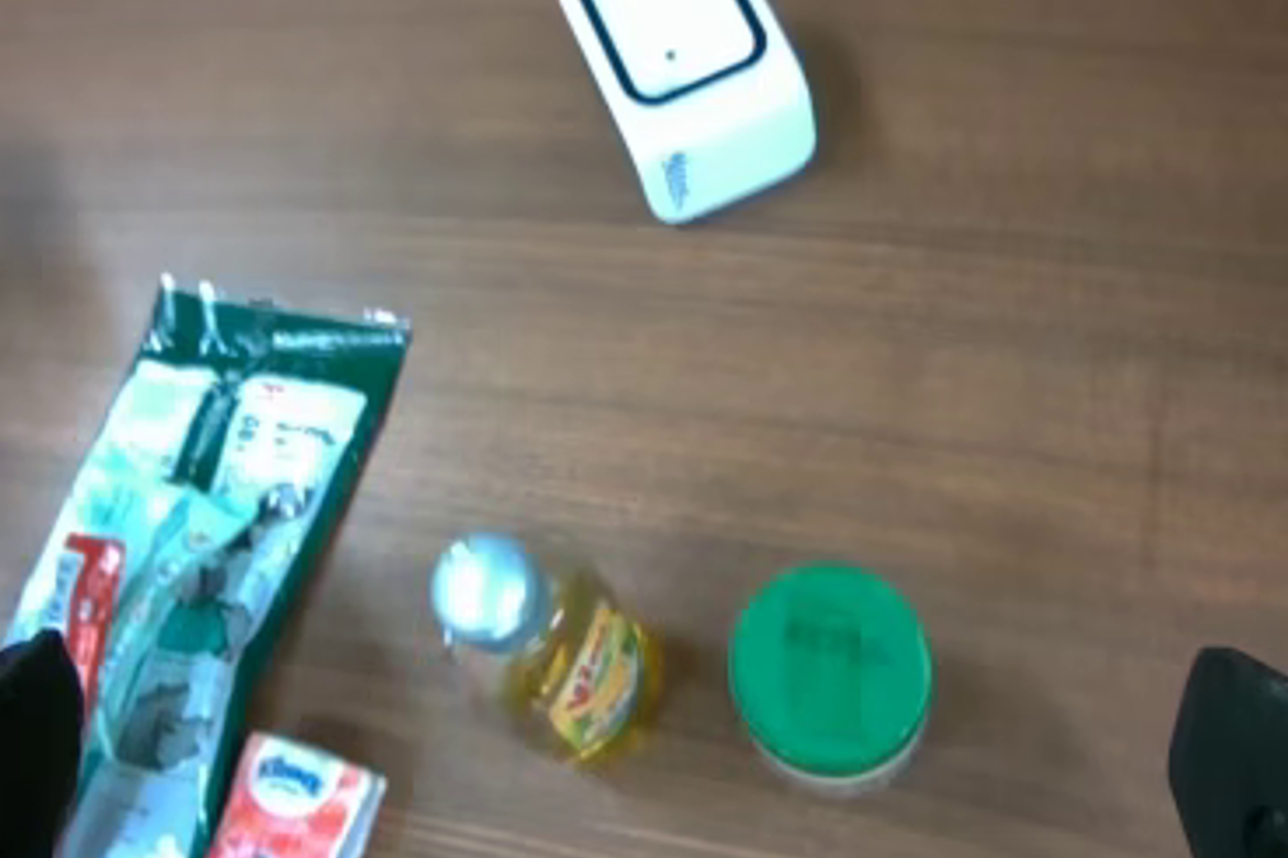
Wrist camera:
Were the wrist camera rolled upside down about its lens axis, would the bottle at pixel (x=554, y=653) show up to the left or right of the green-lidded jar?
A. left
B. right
B.
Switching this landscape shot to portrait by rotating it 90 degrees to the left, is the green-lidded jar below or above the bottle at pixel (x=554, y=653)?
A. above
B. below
A.
